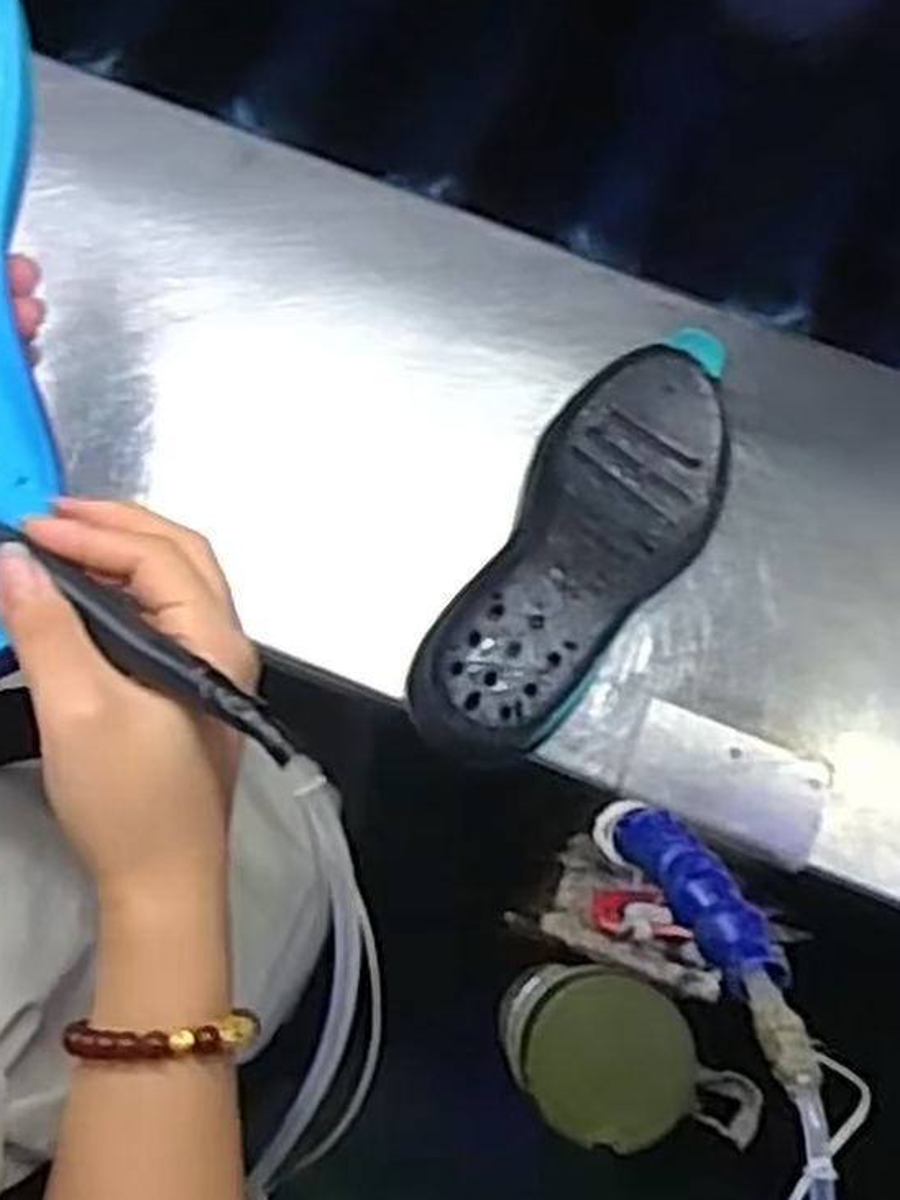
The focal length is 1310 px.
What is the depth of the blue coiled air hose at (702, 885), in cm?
48.6
